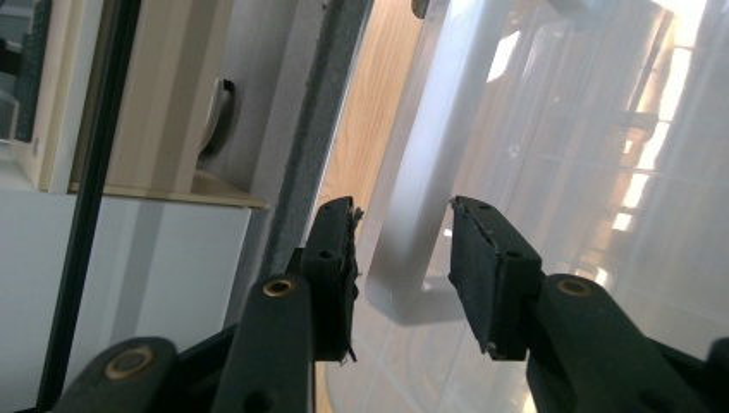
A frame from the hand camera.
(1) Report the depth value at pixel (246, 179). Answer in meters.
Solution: around 1.680 m
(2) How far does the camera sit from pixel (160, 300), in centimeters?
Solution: around 133.9 cm
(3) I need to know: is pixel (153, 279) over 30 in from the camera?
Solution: yes
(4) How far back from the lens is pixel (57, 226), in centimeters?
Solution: around 107.3 cm
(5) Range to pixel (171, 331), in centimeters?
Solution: around 140.3 cm
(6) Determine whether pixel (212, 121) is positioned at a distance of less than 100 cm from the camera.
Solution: no
